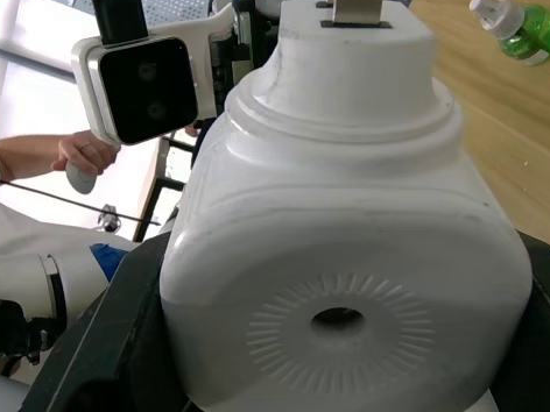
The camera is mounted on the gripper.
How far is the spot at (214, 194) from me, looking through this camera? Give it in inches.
approx. 2.6in
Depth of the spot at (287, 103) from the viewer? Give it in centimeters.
approx. 6.5cm
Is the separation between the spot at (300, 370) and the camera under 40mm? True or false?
false
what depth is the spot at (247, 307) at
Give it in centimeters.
approx. 6.9cm
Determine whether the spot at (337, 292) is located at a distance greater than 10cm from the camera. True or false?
false
